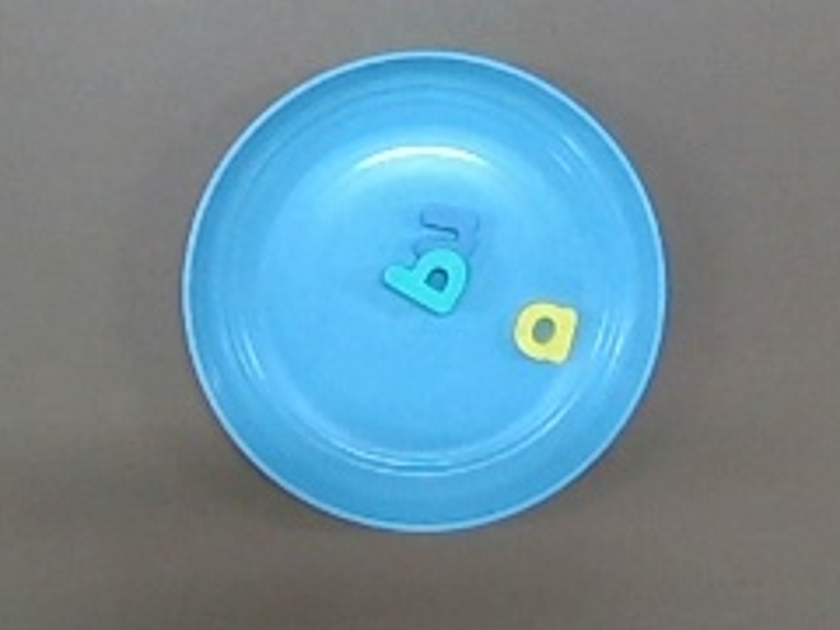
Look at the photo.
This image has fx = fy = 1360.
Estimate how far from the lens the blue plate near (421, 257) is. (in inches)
22.3 inches.

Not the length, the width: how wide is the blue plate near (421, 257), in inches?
7.8 inches.

